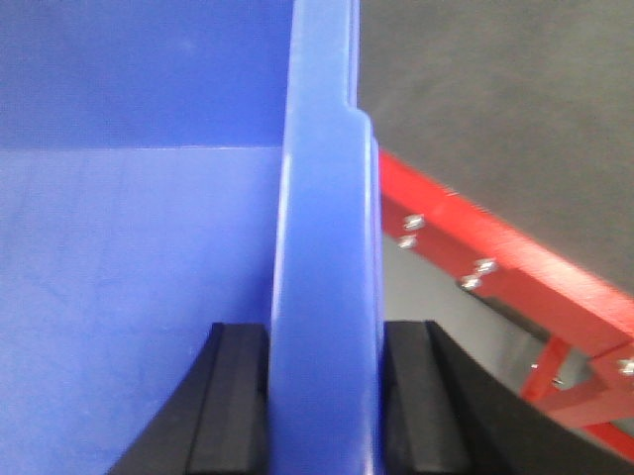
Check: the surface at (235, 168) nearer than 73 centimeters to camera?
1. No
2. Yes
2
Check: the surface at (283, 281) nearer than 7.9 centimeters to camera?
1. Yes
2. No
2
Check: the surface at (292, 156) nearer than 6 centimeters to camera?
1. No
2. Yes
1
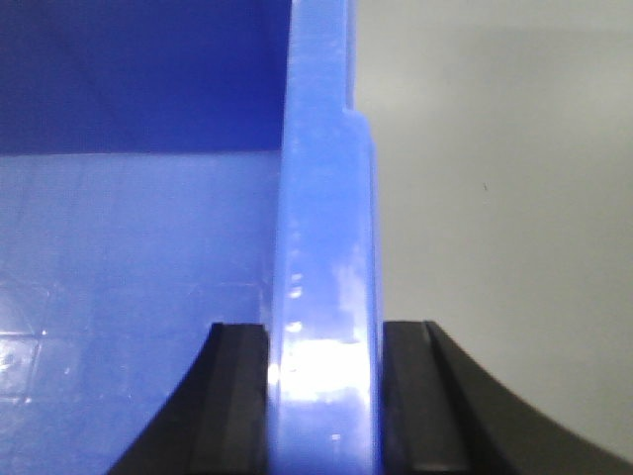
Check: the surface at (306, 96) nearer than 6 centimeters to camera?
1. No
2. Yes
1
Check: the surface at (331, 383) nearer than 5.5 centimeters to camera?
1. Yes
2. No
2
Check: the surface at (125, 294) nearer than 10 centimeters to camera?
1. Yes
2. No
2
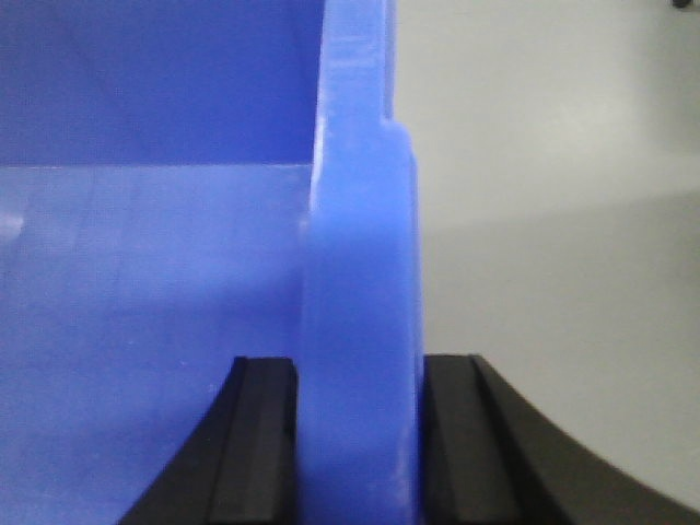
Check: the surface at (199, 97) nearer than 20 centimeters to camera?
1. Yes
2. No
2
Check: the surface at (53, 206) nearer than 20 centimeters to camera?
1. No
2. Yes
1
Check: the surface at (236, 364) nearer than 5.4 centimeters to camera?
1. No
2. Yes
1
